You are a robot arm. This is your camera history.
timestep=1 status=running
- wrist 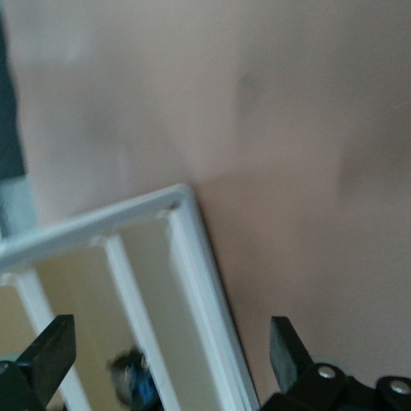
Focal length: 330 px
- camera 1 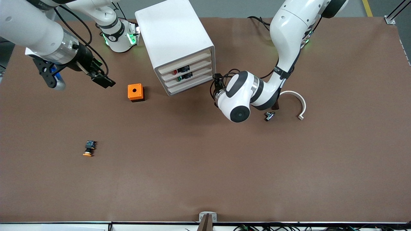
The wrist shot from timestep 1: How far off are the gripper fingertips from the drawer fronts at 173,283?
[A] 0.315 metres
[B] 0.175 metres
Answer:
B
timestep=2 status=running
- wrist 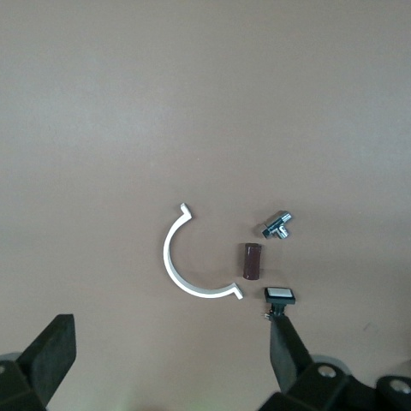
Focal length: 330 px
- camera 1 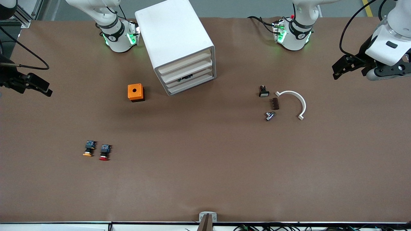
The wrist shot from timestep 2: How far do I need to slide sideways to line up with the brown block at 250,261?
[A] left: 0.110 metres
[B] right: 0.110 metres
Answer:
B
